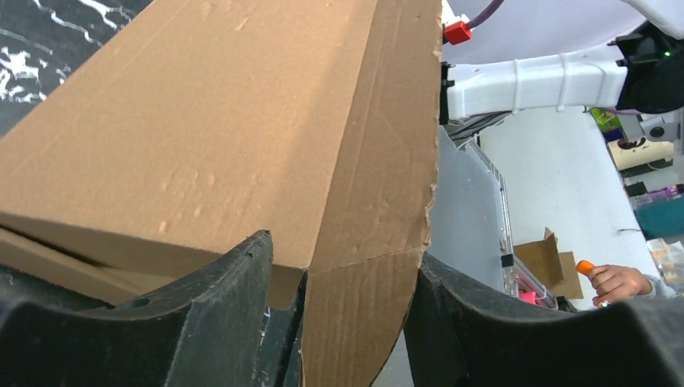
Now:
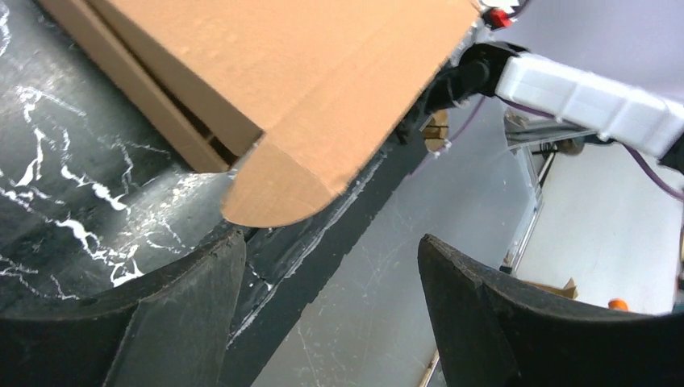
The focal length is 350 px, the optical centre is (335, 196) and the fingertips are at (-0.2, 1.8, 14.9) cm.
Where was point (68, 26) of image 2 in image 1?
[3, 260]
